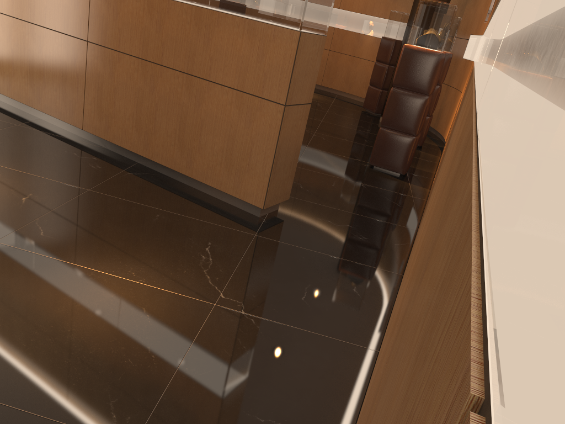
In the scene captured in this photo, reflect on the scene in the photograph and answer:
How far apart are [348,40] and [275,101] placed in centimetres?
845

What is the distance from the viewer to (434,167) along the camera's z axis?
271 inches

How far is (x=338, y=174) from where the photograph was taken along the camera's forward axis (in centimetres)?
557

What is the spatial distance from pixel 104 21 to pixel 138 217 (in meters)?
1.94

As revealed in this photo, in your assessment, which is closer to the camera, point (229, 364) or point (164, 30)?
point (229, 364)

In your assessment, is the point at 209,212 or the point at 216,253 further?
the point at 209,212

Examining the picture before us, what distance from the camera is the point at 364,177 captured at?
18.6 ft

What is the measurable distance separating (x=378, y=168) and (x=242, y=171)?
9.01 feet

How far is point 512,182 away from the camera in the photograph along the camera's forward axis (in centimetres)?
27

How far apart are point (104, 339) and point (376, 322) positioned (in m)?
1.52

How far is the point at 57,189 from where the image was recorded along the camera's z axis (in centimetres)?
364

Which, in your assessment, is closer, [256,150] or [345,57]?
[256,150]

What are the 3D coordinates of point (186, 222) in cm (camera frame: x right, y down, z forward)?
(-70, 8, 359)

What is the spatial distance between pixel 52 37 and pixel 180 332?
360 centimetres

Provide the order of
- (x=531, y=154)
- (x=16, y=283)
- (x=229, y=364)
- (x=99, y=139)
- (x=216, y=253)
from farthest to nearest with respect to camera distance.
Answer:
(x=99, y=139)
(x=216, y=253)
(x=16, y=283)
(x=229, y=364)
(x=531, y=154)

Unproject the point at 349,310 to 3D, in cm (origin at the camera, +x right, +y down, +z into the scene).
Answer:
(40, 59, 295)

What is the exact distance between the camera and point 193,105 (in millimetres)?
3979

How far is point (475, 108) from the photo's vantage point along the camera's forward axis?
109 centimetres

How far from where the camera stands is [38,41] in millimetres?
4792

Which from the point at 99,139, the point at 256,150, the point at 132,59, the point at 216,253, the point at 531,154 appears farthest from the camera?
the point at 99,139

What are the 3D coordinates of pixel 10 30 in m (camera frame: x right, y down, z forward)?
(-2.77, -1.84, 4.98)

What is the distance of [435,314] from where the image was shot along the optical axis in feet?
1.27

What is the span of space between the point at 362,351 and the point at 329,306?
0.41 meters
